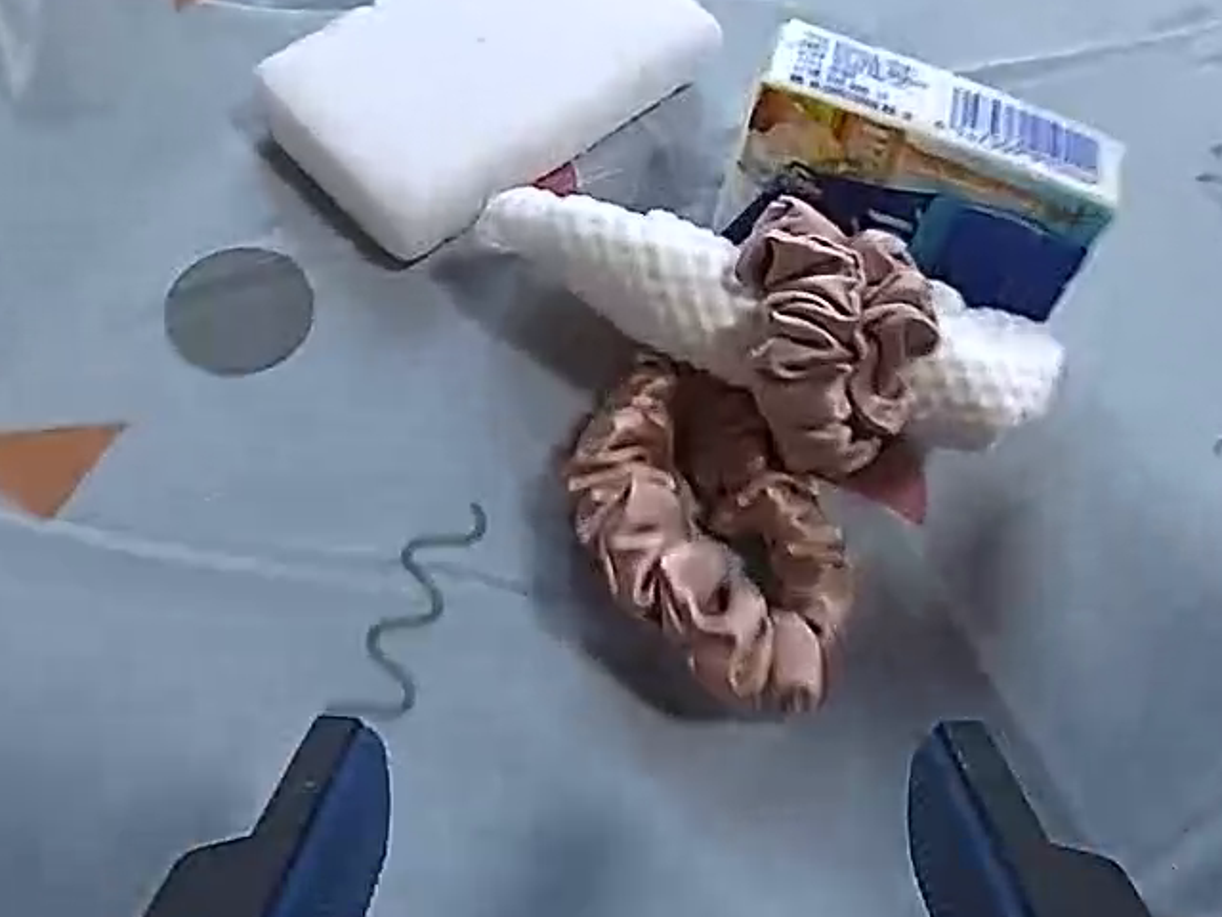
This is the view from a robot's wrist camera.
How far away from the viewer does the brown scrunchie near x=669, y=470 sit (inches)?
8.2in
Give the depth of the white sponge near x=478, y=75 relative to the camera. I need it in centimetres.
24.7cm
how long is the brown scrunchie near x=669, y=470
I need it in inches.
2.6in
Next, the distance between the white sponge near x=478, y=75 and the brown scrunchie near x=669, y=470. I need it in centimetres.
10.1cm
